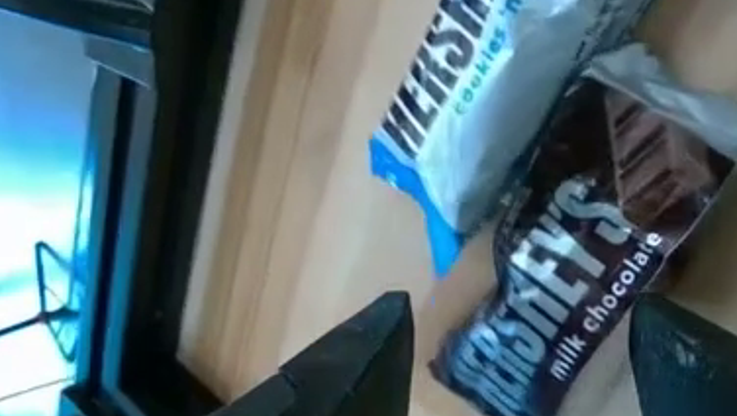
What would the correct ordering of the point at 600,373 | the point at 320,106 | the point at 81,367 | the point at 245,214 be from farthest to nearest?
the point at 81,367 > the point at 245,214 > the point at 320,106 > the point at 600,373

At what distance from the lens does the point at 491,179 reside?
11.1 cm

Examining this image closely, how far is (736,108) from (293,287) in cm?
11.5

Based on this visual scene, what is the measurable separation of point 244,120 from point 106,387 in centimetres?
9.6

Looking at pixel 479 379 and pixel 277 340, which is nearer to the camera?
pixel 479 379

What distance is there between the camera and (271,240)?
0.170 metres

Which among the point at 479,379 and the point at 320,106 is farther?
the point at 320,106

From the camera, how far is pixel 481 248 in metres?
0.130

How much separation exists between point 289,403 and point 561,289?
0.181ft

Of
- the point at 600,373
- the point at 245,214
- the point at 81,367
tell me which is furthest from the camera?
the point at 81,367

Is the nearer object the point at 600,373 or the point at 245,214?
the point at 600,373

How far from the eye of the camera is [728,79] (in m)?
0.093

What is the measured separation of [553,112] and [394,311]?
4.2 cm

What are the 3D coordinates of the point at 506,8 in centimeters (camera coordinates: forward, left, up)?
(9.9, -2.2, 3.2)

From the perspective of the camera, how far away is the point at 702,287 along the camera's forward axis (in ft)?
0.338

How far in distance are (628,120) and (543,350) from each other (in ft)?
0.142

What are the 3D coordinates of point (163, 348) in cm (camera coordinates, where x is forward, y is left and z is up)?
(20.8, 6.2, -4.3)

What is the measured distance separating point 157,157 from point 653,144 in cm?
12.2

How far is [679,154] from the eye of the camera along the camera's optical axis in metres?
0.090

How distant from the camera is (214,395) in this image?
0.666 feet

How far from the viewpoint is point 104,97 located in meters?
0.163

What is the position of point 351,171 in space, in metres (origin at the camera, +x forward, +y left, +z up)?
(0.147, 0.003, 0.008)

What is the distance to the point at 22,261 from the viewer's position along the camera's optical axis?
7.766 ft
